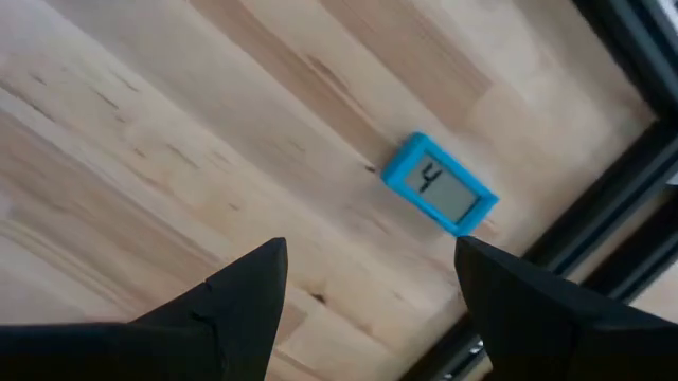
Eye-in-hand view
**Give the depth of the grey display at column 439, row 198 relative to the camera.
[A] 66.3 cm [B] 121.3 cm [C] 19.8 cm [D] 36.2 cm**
[C]

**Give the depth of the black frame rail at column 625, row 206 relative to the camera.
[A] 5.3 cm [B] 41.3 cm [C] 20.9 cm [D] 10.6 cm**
[C]

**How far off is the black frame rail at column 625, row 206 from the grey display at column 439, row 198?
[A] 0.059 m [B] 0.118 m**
[B]

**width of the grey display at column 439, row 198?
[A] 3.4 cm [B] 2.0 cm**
[B]

